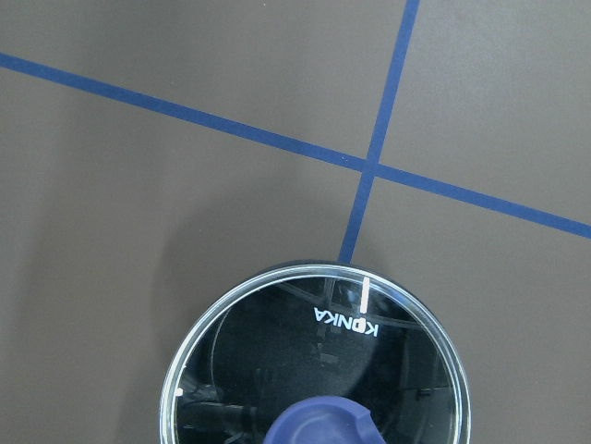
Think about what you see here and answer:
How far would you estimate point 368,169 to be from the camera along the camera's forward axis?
329 mm

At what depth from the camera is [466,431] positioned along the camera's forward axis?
245 mm

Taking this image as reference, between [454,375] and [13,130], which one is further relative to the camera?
[13,130]

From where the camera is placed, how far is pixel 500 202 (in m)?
0.333

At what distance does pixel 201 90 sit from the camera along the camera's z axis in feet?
1.064

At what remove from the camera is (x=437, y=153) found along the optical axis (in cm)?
33.1

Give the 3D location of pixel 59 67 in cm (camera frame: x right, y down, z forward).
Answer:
(-17.7, -11.7, 32.0)

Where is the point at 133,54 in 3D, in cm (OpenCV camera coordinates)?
(-12.2, -12.8, 32.2)

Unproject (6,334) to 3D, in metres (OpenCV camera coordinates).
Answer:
(-0.217, 0.083, 0.319)

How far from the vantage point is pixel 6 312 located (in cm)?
31.9

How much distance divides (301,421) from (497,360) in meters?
0.207

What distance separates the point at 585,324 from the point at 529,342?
48 mm

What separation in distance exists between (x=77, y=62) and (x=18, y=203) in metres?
0.114

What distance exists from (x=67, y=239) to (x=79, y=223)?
0.015 metres

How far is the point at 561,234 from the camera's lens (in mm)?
335

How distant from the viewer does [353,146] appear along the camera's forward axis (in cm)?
32.9

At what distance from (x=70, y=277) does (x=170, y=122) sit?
0.138 metres

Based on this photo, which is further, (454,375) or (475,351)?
(475,351)

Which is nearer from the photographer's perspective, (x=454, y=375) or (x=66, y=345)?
(x=454, y=375)

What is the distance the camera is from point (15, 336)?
0.319 m

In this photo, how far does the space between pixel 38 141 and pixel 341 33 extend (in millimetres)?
243
